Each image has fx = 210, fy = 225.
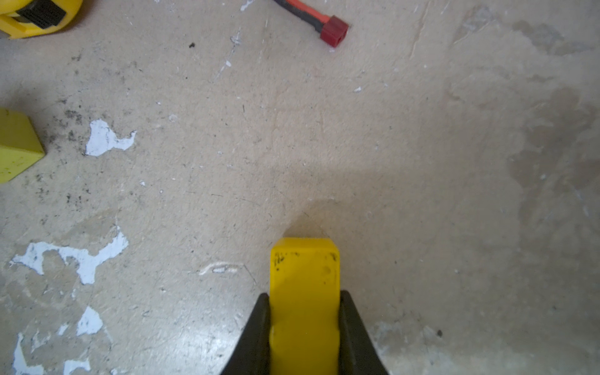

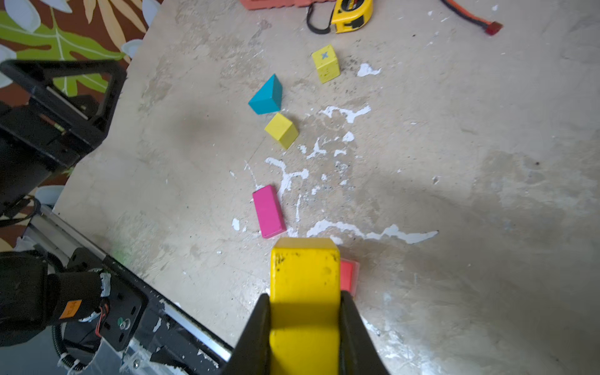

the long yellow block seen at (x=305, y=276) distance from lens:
9 centimetres
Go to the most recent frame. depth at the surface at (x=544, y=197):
20 centimetres
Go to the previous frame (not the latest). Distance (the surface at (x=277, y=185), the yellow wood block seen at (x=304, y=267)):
5 centimetres
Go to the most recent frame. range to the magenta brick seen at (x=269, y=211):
27 centimetres
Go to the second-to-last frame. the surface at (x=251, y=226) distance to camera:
12 centimetres
